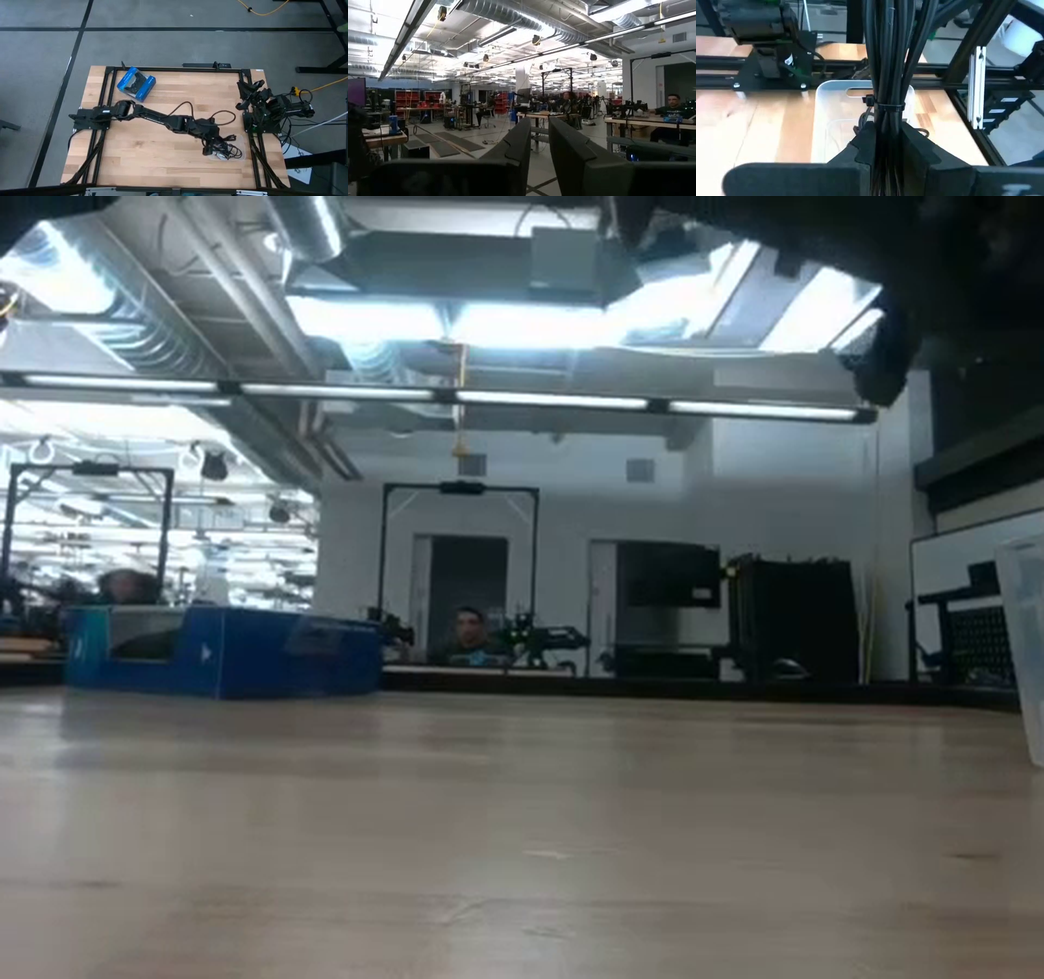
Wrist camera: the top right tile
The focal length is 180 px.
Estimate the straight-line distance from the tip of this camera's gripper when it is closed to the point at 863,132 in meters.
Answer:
0.026

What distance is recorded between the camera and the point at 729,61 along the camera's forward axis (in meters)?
0.336

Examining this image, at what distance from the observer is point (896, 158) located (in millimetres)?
89

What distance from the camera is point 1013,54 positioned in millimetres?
2122

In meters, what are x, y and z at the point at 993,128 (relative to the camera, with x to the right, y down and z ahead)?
(0.362, 0.085, 0.517)

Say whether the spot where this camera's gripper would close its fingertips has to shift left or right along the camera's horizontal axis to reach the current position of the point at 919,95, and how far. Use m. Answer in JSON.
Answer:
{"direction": "right", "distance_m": 0.090}

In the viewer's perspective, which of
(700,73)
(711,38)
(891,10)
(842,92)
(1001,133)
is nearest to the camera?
(891,10)

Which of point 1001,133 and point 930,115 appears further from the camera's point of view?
point 1001,133

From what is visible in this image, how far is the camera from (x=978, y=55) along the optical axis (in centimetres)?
31.6

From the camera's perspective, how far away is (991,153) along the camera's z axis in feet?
0.944

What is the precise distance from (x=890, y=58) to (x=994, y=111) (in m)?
0.492

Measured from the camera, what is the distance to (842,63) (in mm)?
375

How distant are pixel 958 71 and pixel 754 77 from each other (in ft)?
1.267

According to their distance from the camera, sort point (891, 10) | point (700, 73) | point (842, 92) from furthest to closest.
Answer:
point (700, 73)
point (842, 92)
point (891, 10)

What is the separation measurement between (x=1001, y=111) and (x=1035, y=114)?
1.493m

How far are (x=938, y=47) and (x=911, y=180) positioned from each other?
7.177ft

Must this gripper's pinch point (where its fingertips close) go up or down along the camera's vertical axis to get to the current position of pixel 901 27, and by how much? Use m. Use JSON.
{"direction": "up", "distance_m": 0.051}

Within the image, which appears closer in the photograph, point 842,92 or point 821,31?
point 842,92

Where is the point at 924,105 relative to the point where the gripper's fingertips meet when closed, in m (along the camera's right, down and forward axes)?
(0.095, -0.007, 0.242)

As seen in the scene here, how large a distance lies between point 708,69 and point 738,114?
13.0cm

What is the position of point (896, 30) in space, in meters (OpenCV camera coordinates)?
(0.011, -0.030, 0.078)

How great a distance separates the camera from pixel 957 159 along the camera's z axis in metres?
0.063

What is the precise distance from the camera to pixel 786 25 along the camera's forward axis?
25.0 centimetres

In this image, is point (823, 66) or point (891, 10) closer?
point (891, 10)

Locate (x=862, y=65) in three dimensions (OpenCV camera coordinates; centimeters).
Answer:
(-1.7, -6.1, 31.6)

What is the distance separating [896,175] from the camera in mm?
88

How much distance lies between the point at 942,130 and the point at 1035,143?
57.67 inches
